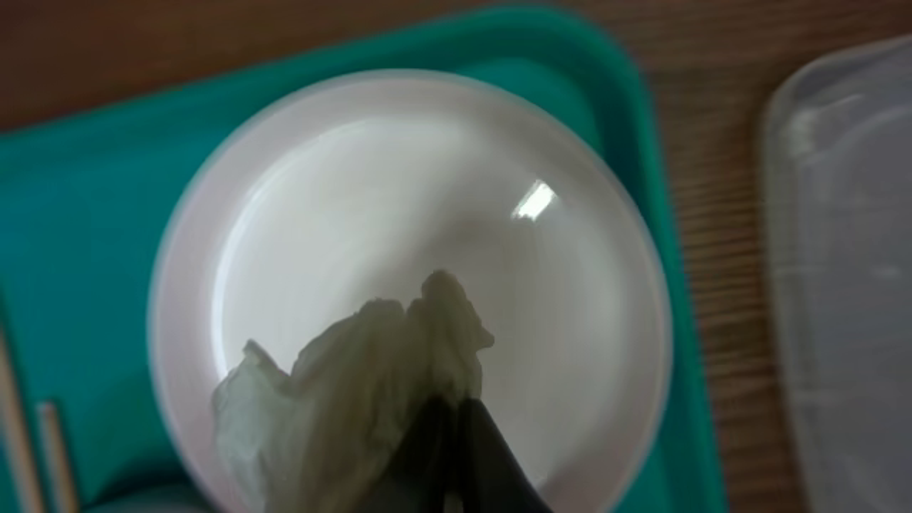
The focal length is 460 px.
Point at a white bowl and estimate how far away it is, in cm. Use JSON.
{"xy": [401, 175], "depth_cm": 16.1}
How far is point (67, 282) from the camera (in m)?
0.187
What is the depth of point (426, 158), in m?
0.158
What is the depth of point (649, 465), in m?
0.165
